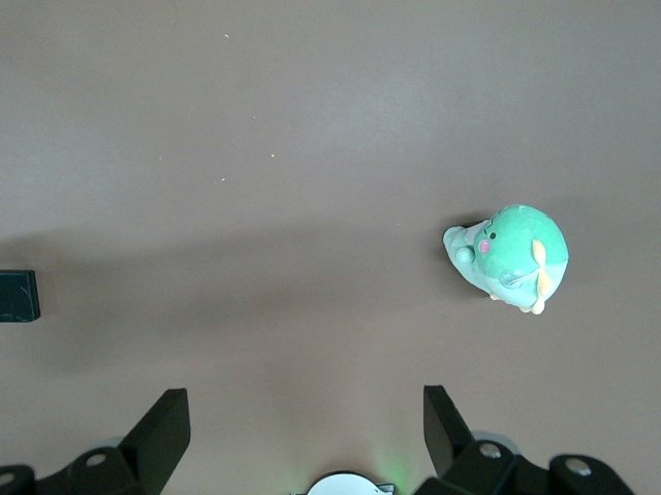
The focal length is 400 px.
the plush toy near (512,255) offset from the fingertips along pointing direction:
293mm
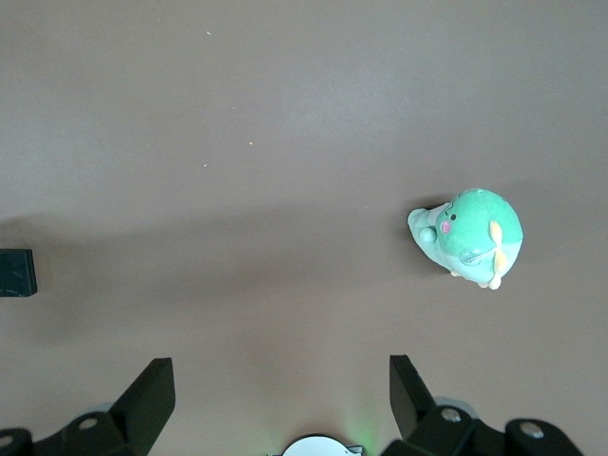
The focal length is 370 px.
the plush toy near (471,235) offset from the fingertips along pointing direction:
292mm
